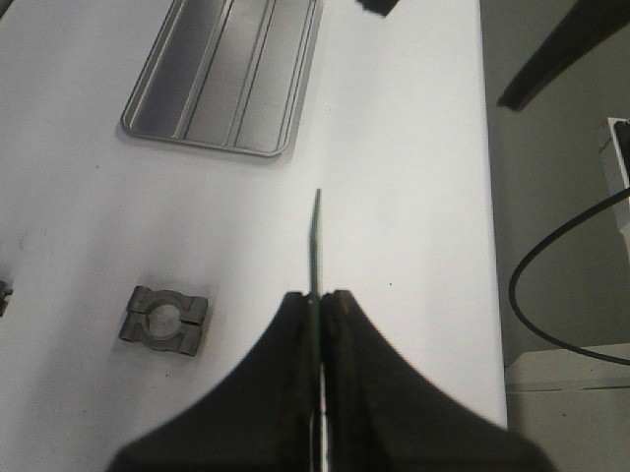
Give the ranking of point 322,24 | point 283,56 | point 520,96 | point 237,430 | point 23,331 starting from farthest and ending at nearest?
point 322,24, point 283,56, point 23,331, point 520,96, point 237,430

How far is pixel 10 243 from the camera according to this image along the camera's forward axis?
14.20 inches

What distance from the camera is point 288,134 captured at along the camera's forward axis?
419 millimetres

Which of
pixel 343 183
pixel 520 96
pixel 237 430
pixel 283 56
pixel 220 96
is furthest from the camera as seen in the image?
pixel 283 56

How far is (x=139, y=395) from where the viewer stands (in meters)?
0.315

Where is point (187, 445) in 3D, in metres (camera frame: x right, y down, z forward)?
(-0.015, 0.027, 0.057)

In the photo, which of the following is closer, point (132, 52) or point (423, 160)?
point (423, 160)

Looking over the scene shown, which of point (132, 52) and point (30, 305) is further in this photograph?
point (132, 52)

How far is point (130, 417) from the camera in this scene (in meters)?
0.309

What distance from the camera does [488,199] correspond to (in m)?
0.409

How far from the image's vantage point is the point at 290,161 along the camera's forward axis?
1.361ft

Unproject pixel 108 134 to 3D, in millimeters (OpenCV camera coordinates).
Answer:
(-178, -69, 416)

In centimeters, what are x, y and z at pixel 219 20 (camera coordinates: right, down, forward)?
(-9.8, -19.7, 49.2)

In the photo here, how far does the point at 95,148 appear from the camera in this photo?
1.337 feet

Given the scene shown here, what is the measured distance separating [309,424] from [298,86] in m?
0.404

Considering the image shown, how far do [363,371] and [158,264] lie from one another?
1.004ft

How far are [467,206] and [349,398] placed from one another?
1.141 ft

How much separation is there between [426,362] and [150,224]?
23.0 cm

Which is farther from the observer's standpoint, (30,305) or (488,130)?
(488,130)

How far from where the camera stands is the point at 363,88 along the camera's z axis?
0.463 metres

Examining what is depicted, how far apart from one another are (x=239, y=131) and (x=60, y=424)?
254mm

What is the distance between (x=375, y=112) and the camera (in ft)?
1.472

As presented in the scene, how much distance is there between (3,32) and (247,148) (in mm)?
274
